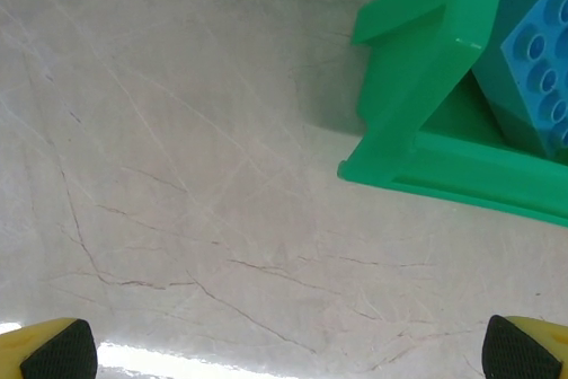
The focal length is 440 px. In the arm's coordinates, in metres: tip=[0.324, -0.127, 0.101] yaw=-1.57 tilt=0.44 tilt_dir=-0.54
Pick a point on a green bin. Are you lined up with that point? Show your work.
Green bin: at (427, 49)
Spot straight below the gripper: (237, 248)
Error right in the picture ≈ 0.041 m
Error up in the picture ≈ 0.065 m
Picture right, in the arm's axes = (cos(yaw), sin(yaw)) = (cos(-1.57), sin(-1.57)) = (0.001, -1.000)
Picture up, in the arm's axes = (-sin(yaw), cos(yaw)) = (1.000, 0.001)
Move = error right × picture right + error up × picture up = 0.041 × (0.001, -1.000) + 0.065 × (1.000, 0.001) = (0.065, -0.041) m
Target = tip + move = (0.324, -0.127) + (0.065, -0.041) = (0.389, -0.168) m
Length of the move = √(0.065² + (-0.041)²) = 0.077 m
Lined up (within 0.02 m)? 0.077 ≥ 0.02, so no
